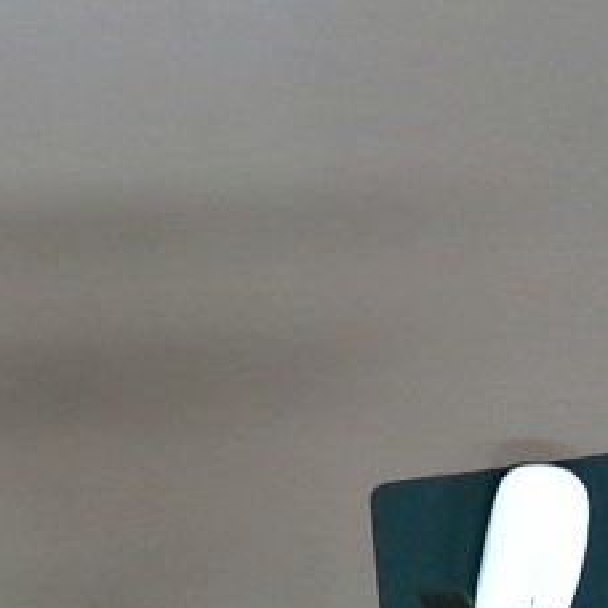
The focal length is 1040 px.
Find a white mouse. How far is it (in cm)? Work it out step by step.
Position in the image: (534, 548)
Edge pixels: (483, 542), (584, 558)
Span in the image = sqrt((584 - 483)**2 + (558 - 542)**2) = 102 px
True span ~ 6.1 cm
Depth = focal length * true span / span in the image = 1040 * 6.1 / 102 = 62.2 cm
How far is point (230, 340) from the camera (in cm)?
59.2
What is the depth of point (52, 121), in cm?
56.1
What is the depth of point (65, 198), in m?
0.571
